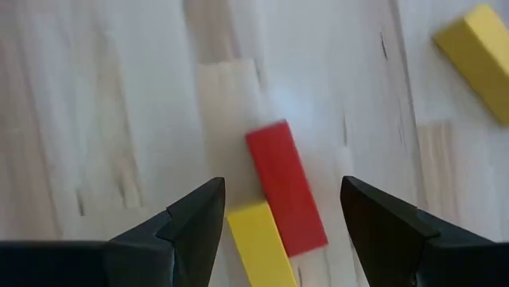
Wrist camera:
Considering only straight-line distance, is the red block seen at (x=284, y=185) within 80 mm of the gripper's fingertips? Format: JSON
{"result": true}

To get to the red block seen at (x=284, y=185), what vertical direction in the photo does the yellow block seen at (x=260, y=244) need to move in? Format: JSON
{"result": "up"}

